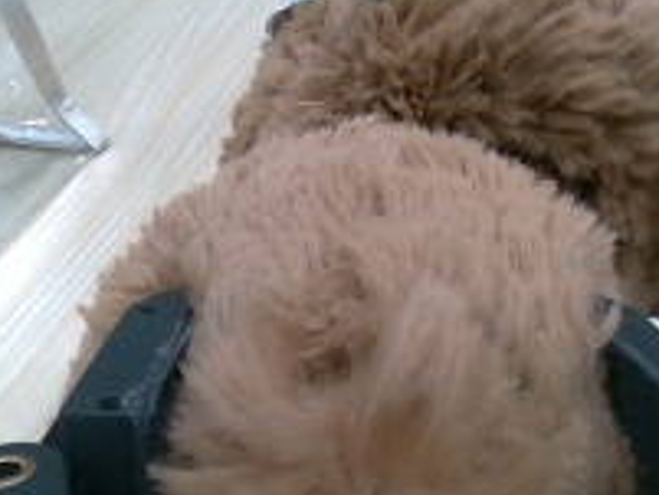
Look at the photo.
Query: If you stretched a string from the spot at pixel 8,139 straight to the spot at pixel 604,93, how long would it be? A rough figure will do.
Result: Somewhere around 307 millimetres.
Query: How far off is the spot at pixel 604,93 from whoever took this picture? A rough figure will do.
Result: About 139 millimetres from the camera.
Query: Of the two, the spot at pixel 1,355 and the spot at pixel 506,208, which is closest to the camera?
Result: It looks like the spot at pixel 506,208 is nearer.
Query: how far apart the spot at pixel 1,355 and the spot at pixel 506,208
A rough figure will do.
Result: Around 211 millimetres.
Query: How much extra depth does the spot at pixel 8,139 have over the spot at pixel 588,27? A rough figure will do.
Result: 213 millimetres farther.
